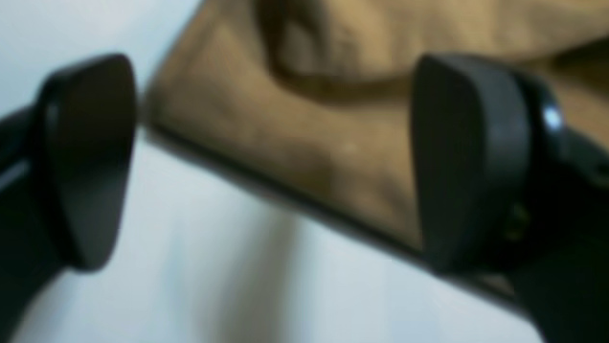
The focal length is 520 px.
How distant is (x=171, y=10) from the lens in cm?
15.8

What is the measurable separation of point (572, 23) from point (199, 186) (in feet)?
0.440

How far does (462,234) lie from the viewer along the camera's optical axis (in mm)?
85

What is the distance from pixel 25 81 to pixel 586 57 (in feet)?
0.595

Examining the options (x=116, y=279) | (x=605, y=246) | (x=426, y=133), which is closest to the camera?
(x=605, y=246)

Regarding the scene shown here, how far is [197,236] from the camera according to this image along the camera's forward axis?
0.160 meters

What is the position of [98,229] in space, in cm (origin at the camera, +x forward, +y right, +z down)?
(9.5, -3.8, 1.0)

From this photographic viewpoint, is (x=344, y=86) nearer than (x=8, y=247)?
No

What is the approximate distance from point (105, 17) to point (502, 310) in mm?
157

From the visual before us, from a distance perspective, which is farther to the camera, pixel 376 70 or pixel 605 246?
pixel 376 70

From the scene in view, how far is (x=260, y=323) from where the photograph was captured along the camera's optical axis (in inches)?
6.41

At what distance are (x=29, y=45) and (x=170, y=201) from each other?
0.211 feet

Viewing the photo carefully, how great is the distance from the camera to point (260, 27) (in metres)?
0.160

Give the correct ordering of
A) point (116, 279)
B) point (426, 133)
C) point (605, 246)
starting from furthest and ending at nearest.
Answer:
1. point (116, 279)
2. point (426, 133)
3. point (605, 246)

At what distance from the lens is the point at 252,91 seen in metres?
0.160

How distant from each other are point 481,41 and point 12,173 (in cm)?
14.6

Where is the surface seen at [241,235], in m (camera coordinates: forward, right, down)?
(0.162, -0.019, 0.019)

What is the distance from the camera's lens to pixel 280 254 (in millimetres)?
164

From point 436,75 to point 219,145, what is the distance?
0.269ft

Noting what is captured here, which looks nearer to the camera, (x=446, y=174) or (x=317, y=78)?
(x=446, y=174)

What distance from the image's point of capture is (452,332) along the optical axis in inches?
6.81

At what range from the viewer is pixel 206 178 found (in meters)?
0.160

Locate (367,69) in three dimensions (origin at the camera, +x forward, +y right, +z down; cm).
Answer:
(16.1, 1.9, -3.2)
